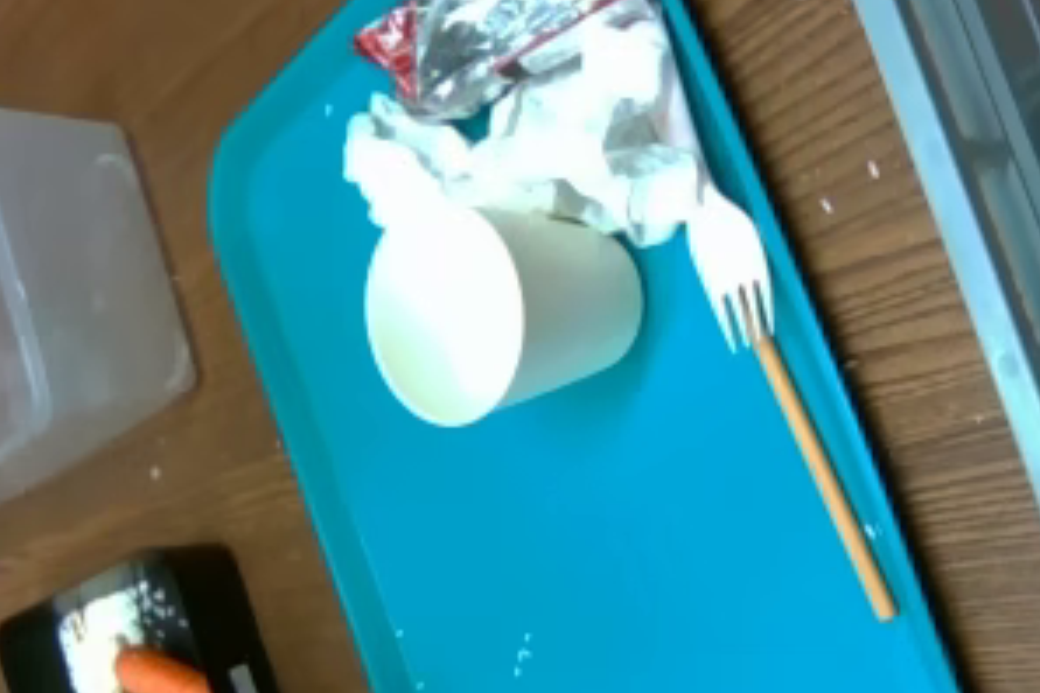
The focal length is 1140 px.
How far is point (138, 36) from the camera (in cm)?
62.9
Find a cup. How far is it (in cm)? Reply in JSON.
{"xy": [498, 288], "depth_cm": 37.0}
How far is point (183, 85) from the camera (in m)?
0.61
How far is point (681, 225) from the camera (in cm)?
42.1
